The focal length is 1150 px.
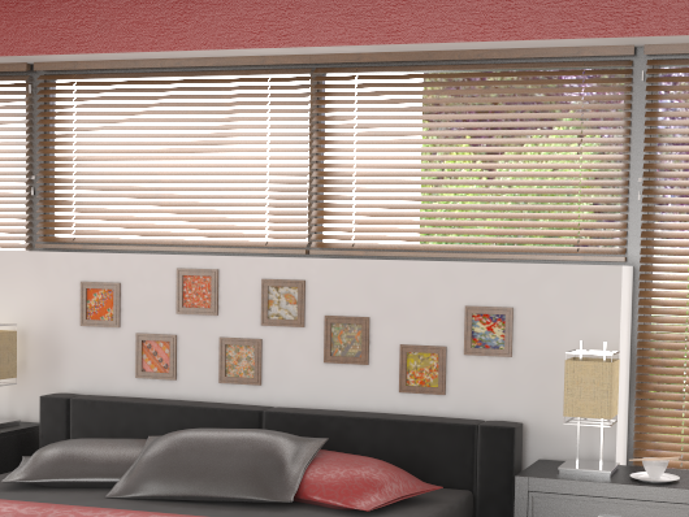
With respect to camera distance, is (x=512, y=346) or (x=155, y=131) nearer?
(x=512, y=346)

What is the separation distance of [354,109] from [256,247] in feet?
2.55

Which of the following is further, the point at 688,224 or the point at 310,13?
the point at 310,13

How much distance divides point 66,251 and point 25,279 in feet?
1.10

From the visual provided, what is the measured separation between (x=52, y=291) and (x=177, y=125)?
950 millimetres

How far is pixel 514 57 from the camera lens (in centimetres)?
486

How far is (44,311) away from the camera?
541 cm

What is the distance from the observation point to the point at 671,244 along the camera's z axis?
15.1 feet

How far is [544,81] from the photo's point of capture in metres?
4.84

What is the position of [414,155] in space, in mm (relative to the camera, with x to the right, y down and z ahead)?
(305, -449, 5061)

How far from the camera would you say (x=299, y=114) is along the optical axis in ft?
17.4

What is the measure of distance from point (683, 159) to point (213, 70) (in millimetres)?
2191

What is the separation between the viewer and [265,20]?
5118 millimetres

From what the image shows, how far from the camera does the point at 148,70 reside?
5576 mm

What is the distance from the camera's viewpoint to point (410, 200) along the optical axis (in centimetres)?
503

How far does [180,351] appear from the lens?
5149 mm

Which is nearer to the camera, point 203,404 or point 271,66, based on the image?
point 203,404

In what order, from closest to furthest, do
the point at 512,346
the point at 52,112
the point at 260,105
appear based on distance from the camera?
the point at 512,346
the point at 260,105
the point at 52,112

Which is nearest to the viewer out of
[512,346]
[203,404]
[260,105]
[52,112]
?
[512,346]

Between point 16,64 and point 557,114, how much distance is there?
2.65 m

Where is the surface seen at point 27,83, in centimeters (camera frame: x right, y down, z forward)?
(-151, -83, 580)

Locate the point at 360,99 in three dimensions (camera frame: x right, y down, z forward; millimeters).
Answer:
(76, -699, 5155)

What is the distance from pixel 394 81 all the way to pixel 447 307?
1.10 meters
